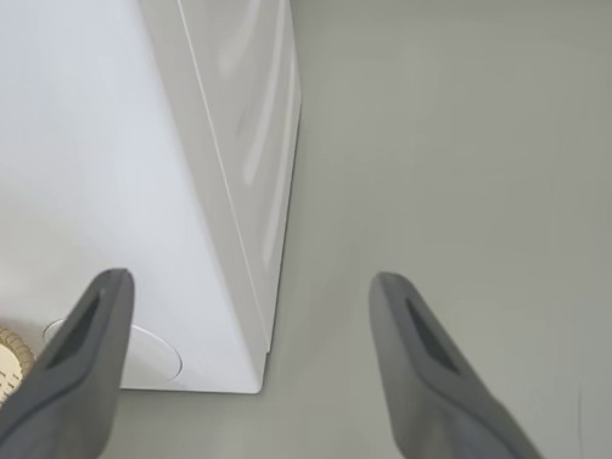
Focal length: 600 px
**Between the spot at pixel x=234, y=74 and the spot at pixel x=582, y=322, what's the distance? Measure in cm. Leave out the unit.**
34.4

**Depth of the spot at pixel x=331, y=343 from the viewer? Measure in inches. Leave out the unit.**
20.5

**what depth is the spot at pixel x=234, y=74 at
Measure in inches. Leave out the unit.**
14.9

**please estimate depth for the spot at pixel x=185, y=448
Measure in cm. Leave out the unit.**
47.7

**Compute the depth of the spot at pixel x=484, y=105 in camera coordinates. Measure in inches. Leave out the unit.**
27.4

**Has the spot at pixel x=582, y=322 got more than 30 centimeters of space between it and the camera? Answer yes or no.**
Yes

